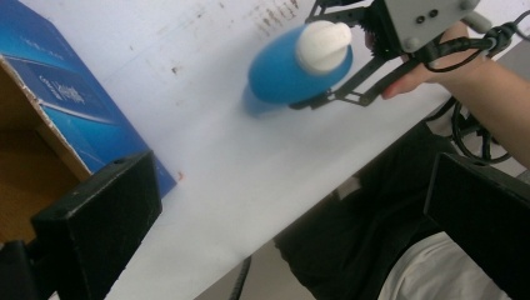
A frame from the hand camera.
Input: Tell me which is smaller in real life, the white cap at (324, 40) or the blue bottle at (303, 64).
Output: The white cap
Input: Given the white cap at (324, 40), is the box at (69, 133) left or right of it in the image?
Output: Left
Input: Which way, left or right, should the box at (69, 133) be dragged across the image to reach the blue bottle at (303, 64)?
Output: Right
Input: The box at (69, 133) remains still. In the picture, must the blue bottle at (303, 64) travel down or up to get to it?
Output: Down
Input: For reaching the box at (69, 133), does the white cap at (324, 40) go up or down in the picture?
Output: Down
